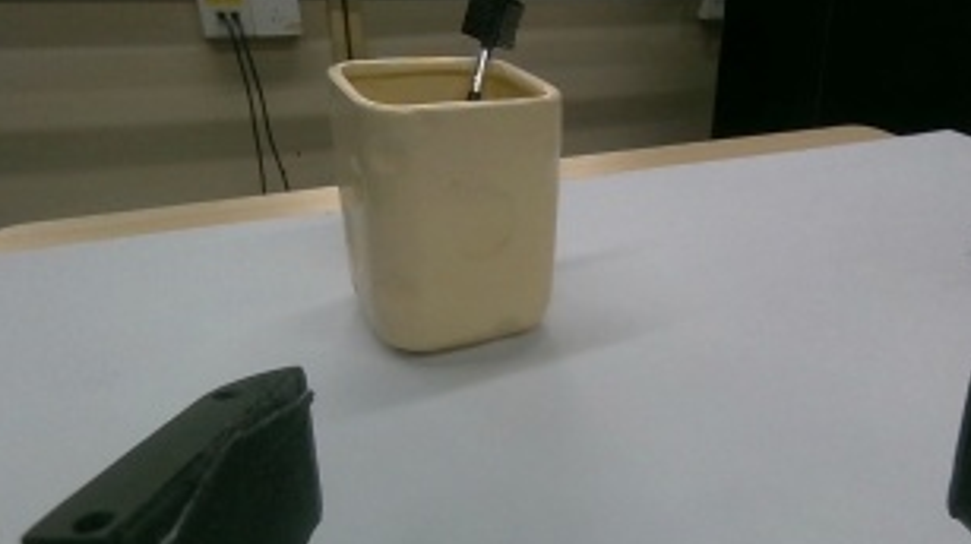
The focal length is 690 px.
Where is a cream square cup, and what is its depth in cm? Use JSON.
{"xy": [447, 156], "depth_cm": 25.3}
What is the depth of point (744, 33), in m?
1.384
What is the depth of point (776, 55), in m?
1.413
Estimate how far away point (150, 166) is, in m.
1.278
